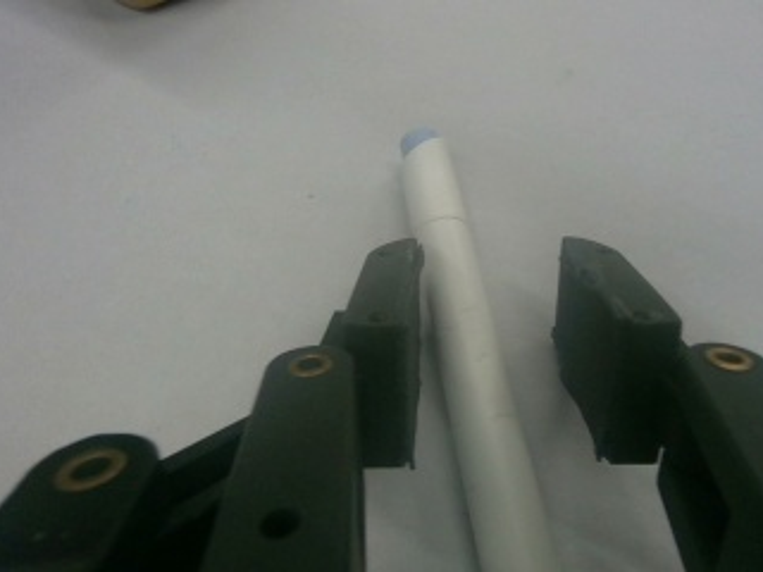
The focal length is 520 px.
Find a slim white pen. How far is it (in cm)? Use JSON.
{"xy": [513, 542], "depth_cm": 8.7}
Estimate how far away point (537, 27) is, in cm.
16.1
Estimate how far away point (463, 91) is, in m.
0.146
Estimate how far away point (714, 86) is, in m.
0.149
